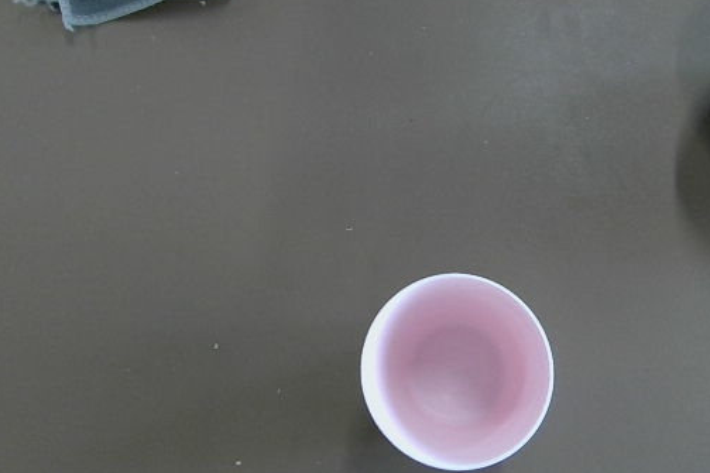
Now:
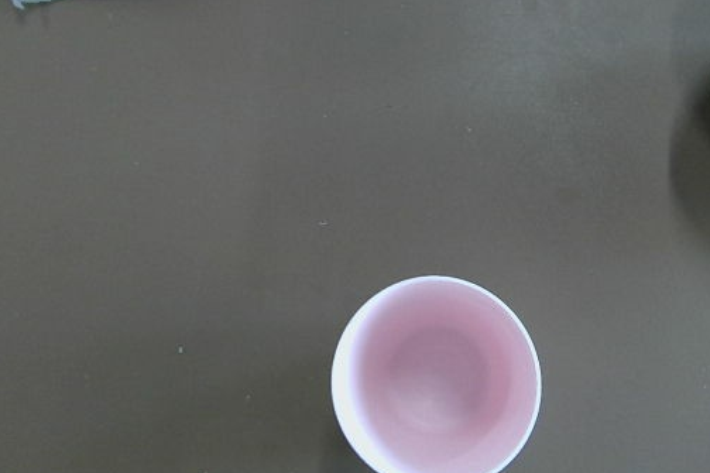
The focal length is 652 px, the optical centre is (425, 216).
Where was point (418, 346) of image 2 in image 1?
[438, 344]
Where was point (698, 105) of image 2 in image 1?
[702, 119]
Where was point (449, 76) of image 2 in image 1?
[467, 93]
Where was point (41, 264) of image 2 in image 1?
[88, 266]
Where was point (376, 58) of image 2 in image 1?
[399, 76]
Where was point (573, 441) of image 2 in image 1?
[585, 434]
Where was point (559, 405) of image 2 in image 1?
[571, 401]
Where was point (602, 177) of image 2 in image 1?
[611, 186]
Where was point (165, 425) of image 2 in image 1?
[202, 416]
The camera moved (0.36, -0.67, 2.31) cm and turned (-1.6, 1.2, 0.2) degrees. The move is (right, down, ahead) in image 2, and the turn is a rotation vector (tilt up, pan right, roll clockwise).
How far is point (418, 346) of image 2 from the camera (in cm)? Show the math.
In image 1: (438, 344)
Lens distortion: small
Without the rotation = (438, 344) rotated by (1.6, -1.2, -0.2) degrees = (425, 325)
Disparity in y = 325 - 346 = -21 px
Pixels from centre = 325 - 216 = 109 px
Depth = (focal length * move down - pixels from centre * move ahead) / disparity = (652 * (-0.67) - 109 * 2.31) / (-21) = (-436.84 - 251.79) / (-21) = -688.63 / (-21) = 32.8 cm
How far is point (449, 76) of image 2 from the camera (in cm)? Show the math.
In image 1: (467, 93)
Lens distortion: small
Without the rotation = (467, 93) rotated by (1.6, -1.2, -0.2) degrees = (453, 74)
Disparity in x = 453 - 449 = 4 px, too small to triangulate
Depth: about 35.5 cm
